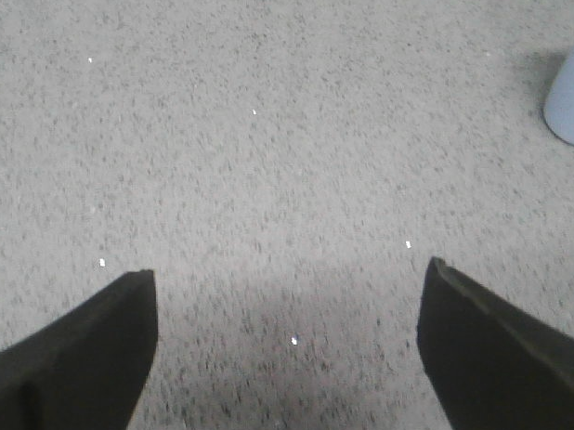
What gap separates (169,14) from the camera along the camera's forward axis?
0.372 meters

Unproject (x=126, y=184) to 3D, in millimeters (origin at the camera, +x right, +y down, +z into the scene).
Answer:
(-107, -21, 304)

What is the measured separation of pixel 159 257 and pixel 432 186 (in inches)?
7.32

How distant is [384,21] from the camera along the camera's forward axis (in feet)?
1.233

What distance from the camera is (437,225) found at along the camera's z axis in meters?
0.299

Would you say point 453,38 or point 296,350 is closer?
point 296,350

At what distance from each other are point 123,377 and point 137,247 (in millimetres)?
200

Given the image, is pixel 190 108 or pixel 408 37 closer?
pixel 190 108

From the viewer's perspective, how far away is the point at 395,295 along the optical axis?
27.8 centimetres

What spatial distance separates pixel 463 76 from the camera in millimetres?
353

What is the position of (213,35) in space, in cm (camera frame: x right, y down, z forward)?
(-6.0, -14.5, 36.3)

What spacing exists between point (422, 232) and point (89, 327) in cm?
24.6

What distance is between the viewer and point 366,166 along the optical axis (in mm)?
316

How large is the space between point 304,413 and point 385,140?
18.7cm

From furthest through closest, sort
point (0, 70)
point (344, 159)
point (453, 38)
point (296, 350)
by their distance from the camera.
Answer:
1. point (453, 38)
2. point (0, 70)
3. point (344, 159)
4. point (296, 350)

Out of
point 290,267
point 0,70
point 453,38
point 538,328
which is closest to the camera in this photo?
point 538,328

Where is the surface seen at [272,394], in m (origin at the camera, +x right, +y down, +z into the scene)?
(-0.008, 0.097, 0.253)

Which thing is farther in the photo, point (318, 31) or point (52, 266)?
point (318, 31)

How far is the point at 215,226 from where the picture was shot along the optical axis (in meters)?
0.293

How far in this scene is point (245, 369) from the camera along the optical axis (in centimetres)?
25.8

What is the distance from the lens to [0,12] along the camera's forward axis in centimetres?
36.7

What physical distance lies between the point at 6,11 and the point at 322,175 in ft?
0.968

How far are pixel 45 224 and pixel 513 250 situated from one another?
0.296 meters
